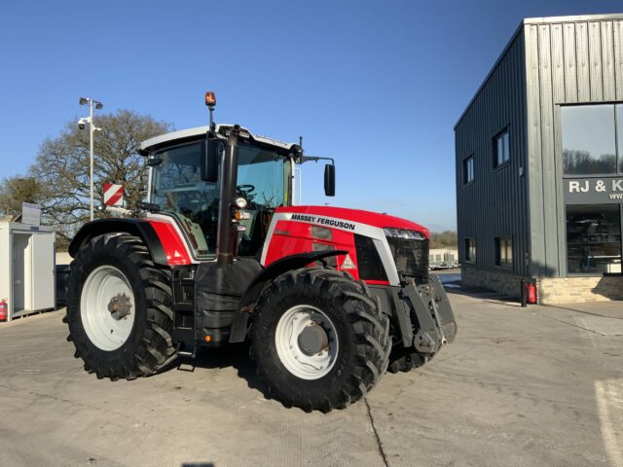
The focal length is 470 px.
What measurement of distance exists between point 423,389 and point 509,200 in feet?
35.7

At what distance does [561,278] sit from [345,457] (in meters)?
10.8

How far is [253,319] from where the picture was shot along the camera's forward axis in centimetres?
445

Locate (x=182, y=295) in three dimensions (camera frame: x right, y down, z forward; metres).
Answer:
(-1.36, 0.65, 4.97)

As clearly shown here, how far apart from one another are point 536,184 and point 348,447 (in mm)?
10996

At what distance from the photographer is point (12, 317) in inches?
420

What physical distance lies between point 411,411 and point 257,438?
1.47m

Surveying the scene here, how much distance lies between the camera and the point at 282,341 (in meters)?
4.39

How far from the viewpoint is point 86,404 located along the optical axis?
4500 mm

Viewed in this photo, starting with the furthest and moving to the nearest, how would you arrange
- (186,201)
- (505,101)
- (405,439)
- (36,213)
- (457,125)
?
(457,125) > (505,101) > (36,213) > (186,201) > (405,439)

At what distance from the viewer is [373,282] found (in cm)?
452

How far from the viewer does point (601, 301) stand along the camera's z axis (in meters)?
12.1

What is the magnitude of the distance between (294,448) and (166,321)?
2068 millimetres

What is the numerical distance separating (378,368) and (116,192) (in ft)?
17.1

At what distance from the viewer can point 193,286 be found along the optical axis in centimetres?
490

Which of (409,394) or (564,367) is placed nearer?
(409,394)

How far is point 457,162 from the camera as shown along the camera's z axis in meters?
22.0

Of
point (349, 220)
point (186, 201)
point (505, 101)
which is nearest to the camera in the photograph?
point (349, 220)

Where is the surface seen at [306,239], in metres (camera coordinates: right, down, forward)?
(-0.05, 0.06, 4.75)

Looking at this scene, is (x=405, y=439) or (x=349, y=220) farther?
(x=349, y=220)

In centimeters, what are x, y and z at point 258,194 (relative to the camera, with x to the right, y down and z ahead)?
(-61, -46, 547)

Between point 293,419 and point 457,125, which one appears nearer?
point 293,419

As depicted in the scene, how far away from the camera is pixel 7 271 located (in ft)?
34.2
